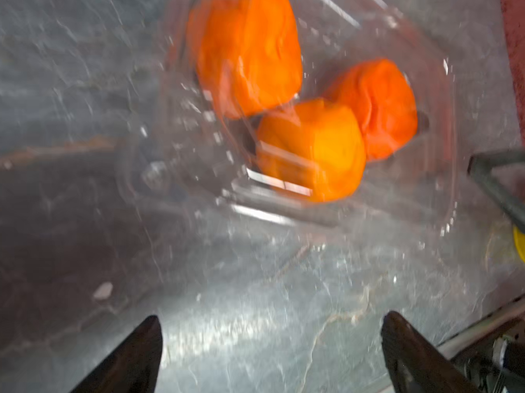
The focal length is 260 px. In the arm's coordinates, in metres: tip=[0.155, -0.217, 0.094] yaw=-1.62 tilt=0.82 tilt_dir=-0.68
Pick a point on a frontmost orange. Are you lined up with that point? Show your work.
Frontmost orange: at (310, 143)
Going straight down, the gripper lands at: (200, 282)
Gap right in the picture ≈ 0.045 m
Gap up in the picture ≈ 0.079 m
Picture right, in the arm's axes = (cos(yaw), sin(yaw)) = (cos(-1.62), sin(-1.62)) = (-0.049, -0.999)
Picture up, in the arm's axes = (-sin(yaw), cos(yaw)) = (0.999, -0.049)
Move = gap right × picture right + gap up × picture up = 0.045 × (-0.049, -0.999) + 0.079 × (0.999, -0.049) = (0.077, -0.049) m
New position = tip + move = (0.155, -0.217) + (0.077, -0.049) = (0.232, -0.266) m
Length of the move = √(0.077² + (-0.049)²) = 0.091 m
Lined up (within 0.02 m)? 0.091 ≥ 0.02, so no
